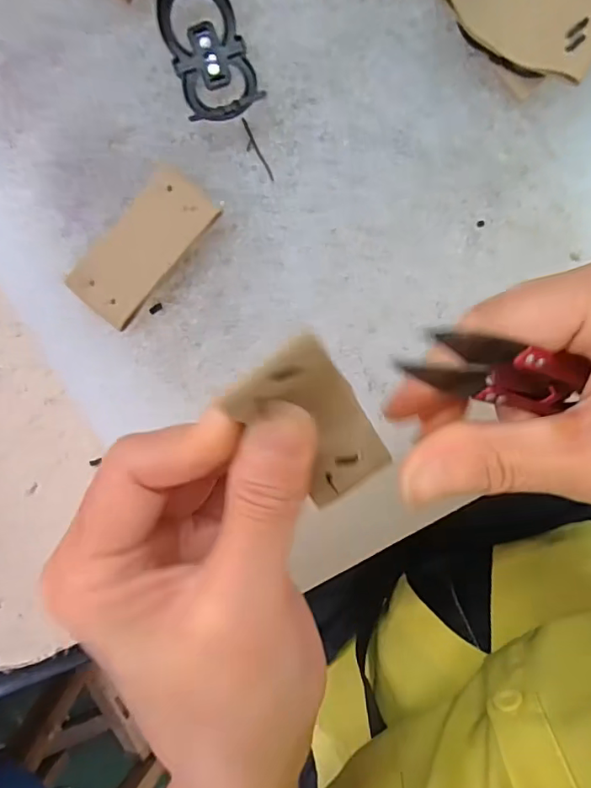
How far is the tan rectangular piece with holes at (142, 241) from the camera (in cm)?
19.6
